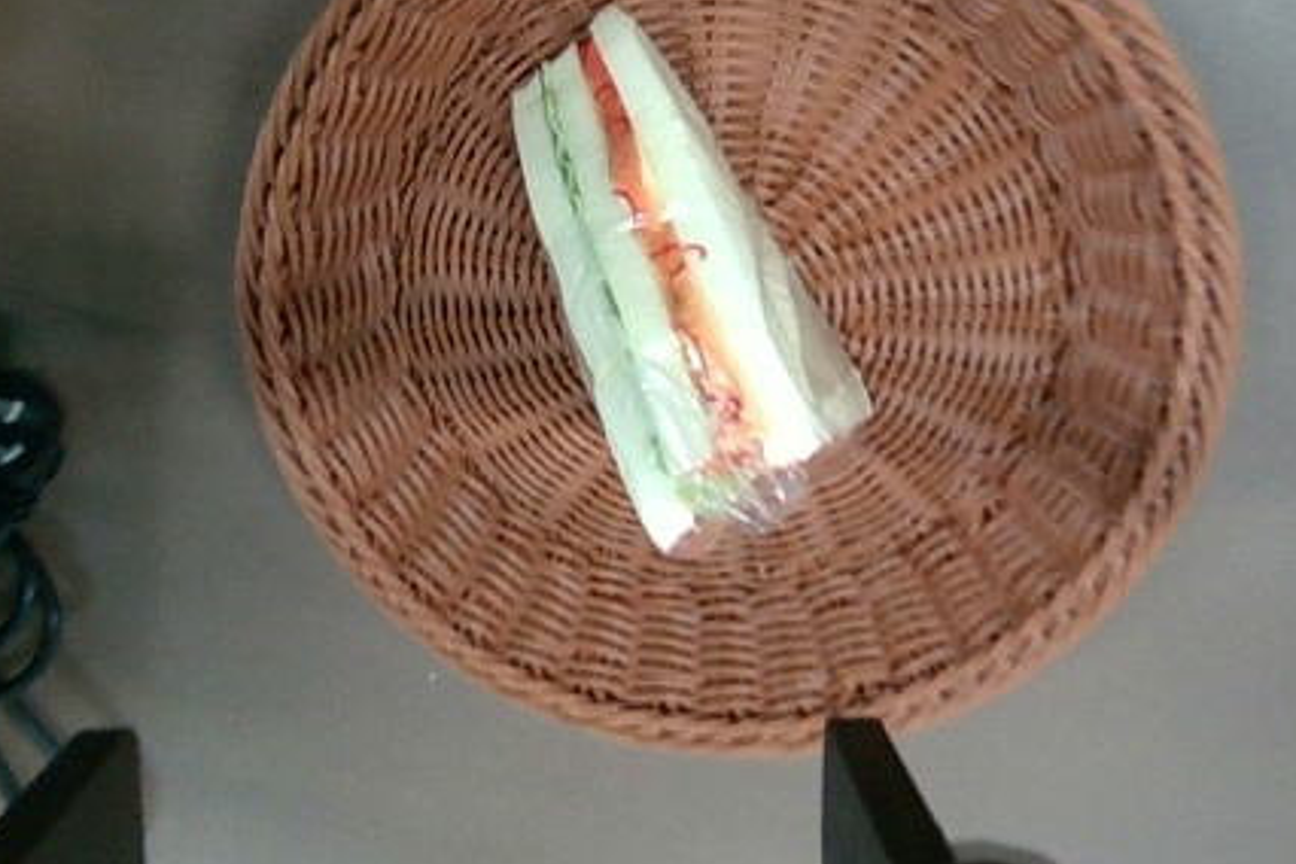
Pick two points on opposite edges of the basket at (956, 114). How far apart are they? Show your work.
True size ≈ 28.7 cm
Edges: (238, 279), (1236, 279)
Apparent size = 1236 − 238 = 998 px
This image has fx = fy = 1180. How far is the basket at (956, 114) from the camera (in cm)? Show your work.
Distance = focal length × true size / apparent size = 1180 × 28.7 / 998 = 33.9 cm
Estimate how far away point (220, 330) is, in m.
0.42
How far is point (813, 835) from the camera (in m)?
0.47
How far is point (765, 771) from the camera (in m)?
0.46
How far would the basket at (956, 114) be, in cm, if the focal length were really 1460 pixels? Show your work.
Distance = focal length × true size / apparent size = 1460 × 28.7 / 998 = 42.0 cm
